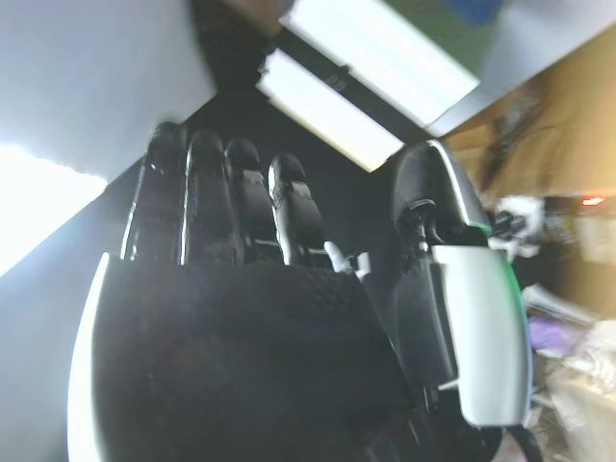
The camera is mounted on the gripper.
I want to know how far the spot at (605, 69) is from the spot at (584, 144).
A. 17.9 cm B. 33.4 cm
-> A.
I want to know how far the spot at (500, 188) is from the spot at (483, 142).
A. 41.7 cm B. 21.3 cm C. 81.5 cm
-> B.
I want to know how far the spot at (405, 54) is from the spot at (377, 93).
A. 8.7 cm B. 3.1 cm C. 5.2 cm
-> C.
